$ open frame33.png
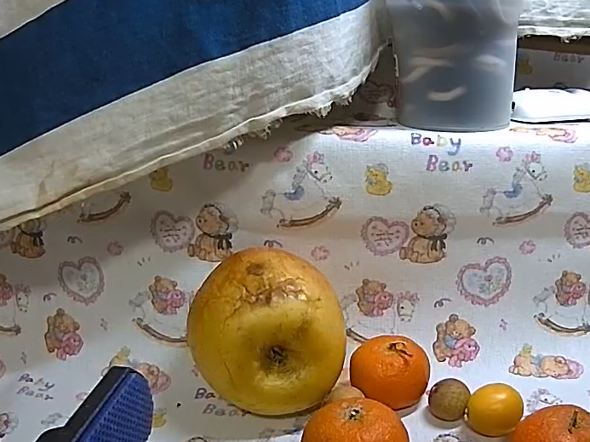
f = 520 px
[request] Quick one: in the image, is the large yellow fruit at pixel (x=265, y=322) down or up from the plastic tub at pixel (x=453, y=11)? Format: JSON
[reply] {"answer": "down"}
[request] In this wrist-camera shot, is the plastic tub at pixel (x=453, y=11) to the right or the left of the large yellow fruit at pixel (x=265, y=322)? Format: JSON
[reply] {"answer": "right"}
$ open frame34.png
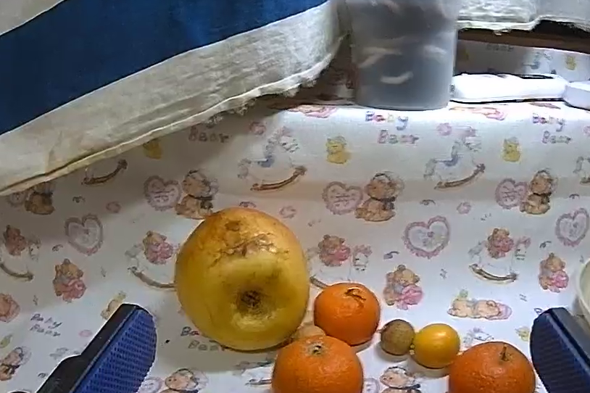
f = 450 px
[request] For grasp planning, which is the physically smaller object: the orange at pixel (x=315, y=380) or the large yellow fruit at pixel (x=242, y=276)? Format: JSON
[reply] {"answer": "orange"}
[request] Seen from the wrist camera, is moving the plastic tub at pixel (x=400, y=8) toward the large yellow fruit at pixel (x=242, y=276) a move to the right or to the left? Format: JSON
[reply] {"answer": "left"}
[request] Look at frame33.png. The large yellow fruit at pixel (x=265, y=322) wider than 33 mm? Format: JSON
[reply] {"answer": true}
